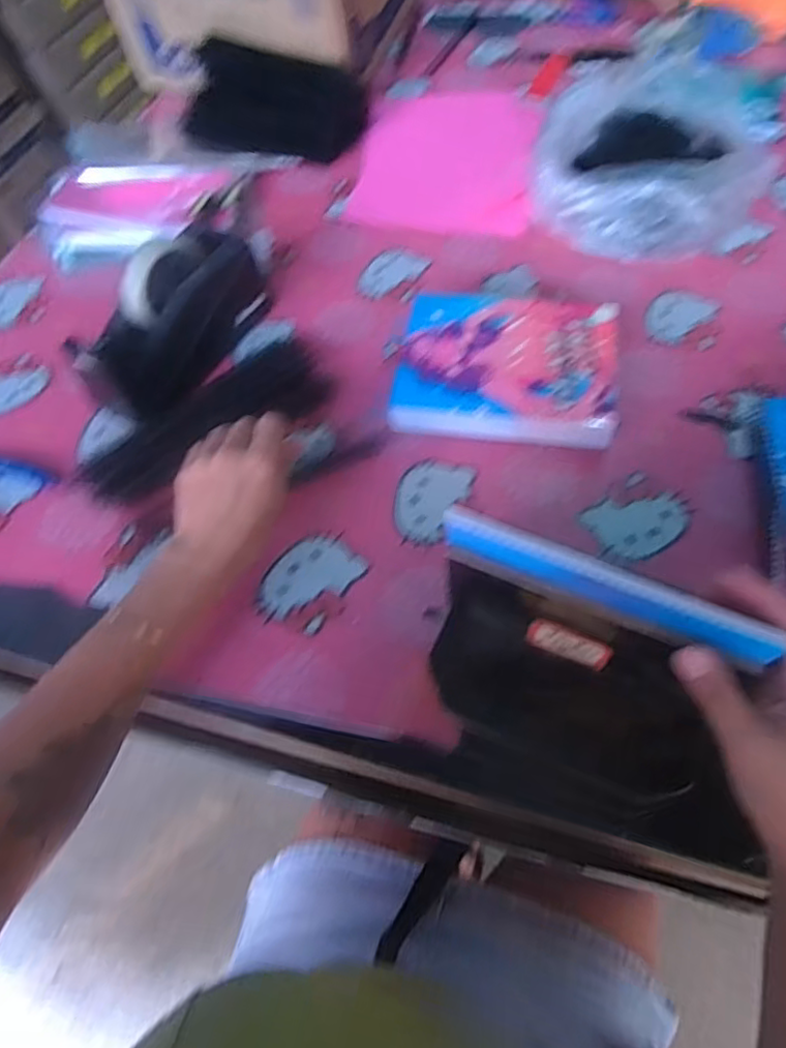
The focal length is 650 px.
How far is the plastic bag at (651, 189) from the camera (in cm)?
75.5
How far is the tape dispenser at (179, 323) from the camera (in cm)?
62.8
